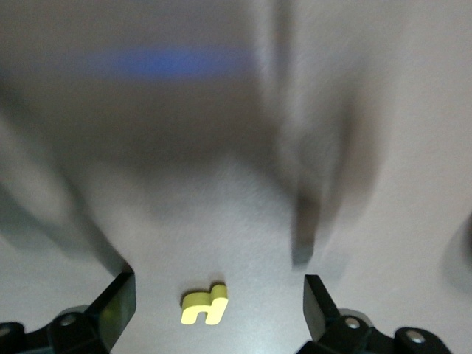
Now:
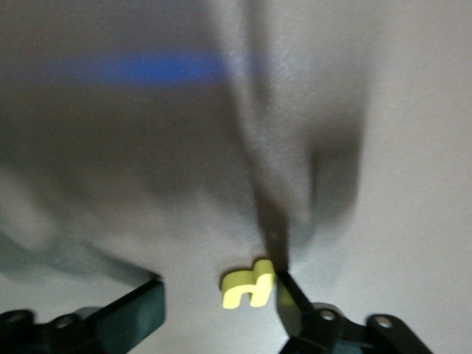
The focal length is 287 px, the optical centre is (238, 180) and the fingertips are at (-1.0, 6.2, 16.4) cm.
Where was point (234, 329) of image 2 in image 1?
[190, 341]
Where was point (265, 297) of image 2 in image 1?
[219, 318]
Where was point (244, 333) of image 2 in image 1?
[199, 347]
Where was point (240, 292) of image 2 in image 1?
[197, 311]
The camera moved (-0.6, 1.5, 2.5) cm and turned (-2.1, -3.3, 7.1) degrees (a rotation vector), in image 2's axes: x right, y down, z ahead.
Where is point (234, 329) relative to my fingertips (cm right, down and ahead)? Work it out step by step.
In image 1: (190, 341)
Lens distortion: small
Without the rotation = (190, 341) rotated by (2.1, 3.3, -7.1) degrees = (227, 330)
Disparity in x = 227 − 234 = -7 px, too small to triangulate
Depth by eye ≈ 18.9 cm
Right of the camera = (x − centre x) × depth / focal length = (234 − 238) × 18.9 / 287 = -0.3 cm
Down from the camera = (y − centre y) × depth / focal length = (329 − 180) × 18.9 / 287 = 9.8 cm
Offset = (right, down, depth) − fingertips = (-0.3, 9.8, 18.9) − (-1.0, 6.2, 16.4) = (0.7, 3.6, 2.5) cm
Between the fingers? no
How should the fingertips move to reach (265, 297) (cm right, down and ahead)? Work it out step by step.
In image 1: (219, 318)
Lens distortion: small, but there's too little parallax to triangulate reliably
Depth by eye ≈ 14.5 cm
Right of the camera = (x − centre x) × depth / focal length = (265 − 238) × 14.5 / 287 = 1.4 cm
Down from the camera = (y − centre y) × depth / focal length = (297 − 180) × 14.5 / 287 = 5.9 cm
Offset = (right, down, depth) − fingertips = (1.4, 5.9, 14.5) − (-1.0, 6.2, 16.4) = (2.4, -0.3, -1.9) cm
Between the fingers? maybe
